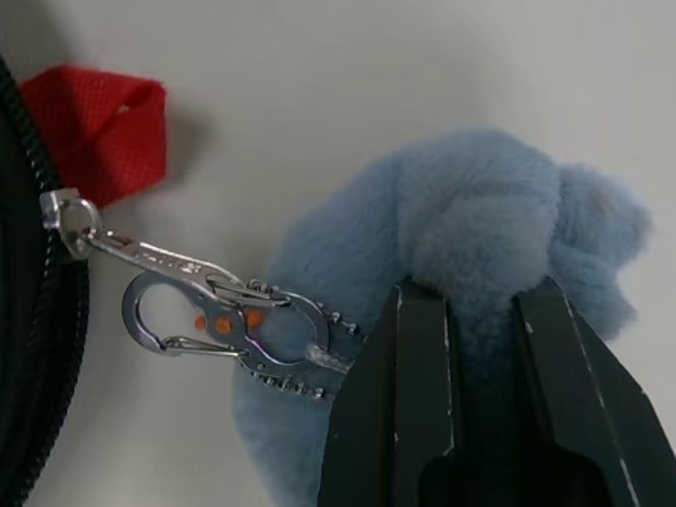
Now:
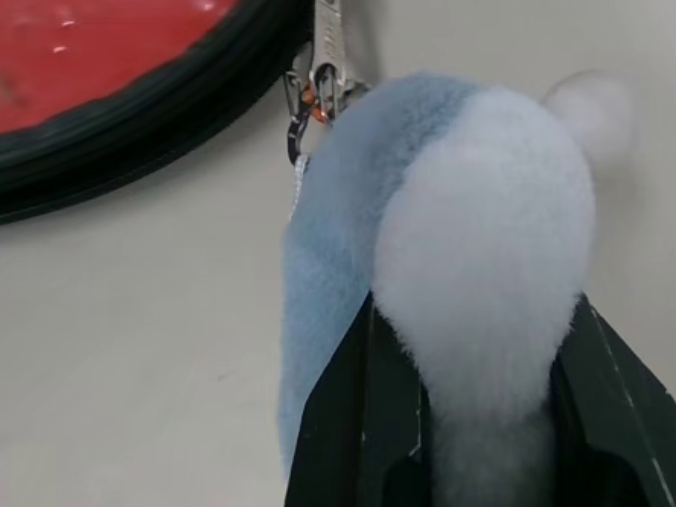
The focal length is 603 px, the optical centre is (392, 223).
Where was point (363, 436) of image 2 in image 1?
on the gripper
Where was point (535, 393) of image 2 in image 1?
moved
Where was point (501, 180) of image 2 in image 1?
moved
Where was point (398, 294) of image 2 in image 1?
moved
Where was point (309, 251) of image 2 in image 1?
moved
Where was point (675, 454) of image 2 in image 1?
on the gripper
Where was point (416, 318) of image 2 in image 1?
moved
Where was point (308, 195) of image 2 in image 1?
moved
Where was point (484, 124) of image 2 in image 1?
moved
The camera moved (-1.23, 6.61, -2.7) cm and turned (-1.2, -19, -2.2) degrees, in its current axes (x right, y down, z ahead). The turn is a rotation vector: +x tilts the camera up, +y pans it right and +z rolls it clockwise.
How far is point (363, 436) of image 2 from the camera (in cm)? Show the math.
In image 1: it moves with the camera, so can't triangulate
Estimated depth ≈ 6.0 cm
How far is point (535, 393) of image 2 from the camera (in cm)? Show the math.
In image 1: it moved, so can't triangulate
Estimated depth ≈ 6.5 cm
